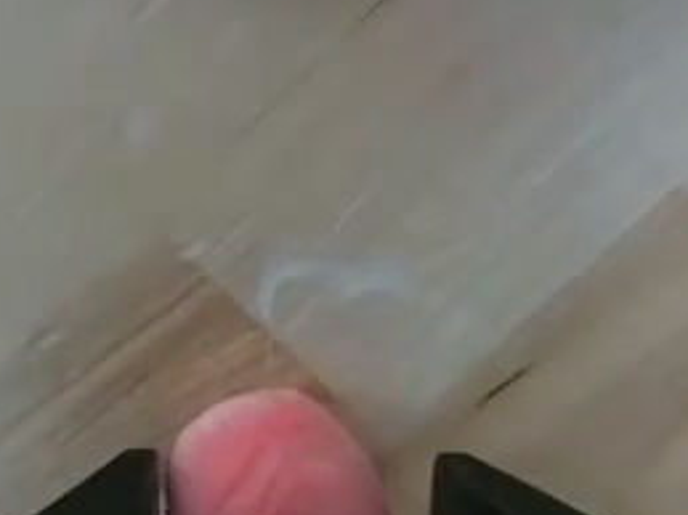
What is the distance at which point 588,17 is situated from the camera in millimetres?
110

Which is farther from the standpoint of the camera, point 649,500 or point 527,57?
point 649,500

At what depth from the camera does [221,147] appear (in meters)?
0.104

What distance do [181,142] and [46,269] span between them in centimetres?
2.3

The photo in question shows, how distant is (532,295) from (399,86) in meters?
0.034

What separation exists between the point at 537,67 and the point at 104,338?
6.3 cm

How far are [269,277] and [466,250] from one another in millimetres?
26

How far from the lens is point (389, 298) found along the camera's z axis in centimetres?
11.5

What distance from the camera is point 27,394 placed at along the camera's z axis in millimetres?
107

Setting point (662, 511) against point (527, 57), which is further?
point (662, 511)

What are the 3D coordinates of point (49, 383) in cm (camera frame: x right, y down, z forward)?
(-3.8, 1.6, 10.7)

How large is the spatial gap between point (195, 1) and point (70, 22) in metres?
0.014

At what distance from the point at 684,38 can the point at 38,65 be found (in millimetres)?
78

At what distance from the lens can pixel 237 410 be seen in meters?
0.107

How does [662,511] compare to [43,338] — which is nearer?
[43,338]

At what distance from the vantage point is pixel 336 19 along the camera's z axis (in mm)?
103

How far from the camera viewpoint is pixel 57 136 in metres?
0.099

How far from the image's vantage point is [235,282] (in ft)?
0.359

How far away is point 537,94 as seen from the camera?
111 millimetres

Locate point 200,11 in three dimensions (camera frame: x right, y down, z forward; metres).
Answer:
(-0.017, -0.028, 0.099)

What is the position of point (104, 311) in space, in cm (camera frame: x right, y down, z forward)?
(-3.1, 0.7, 10.6)
